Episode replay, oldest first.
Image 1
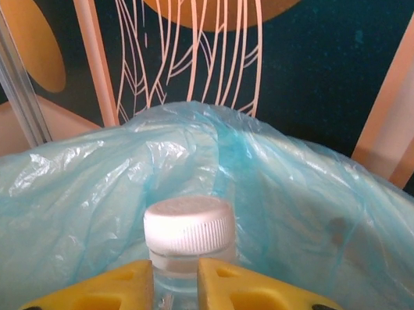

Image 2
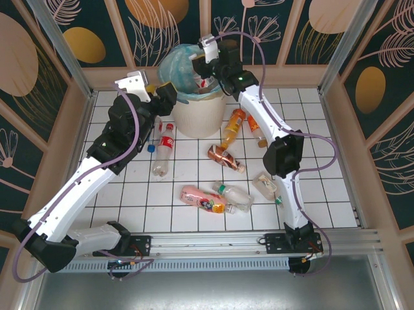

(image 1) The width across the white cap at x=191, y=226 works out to 31 mm.
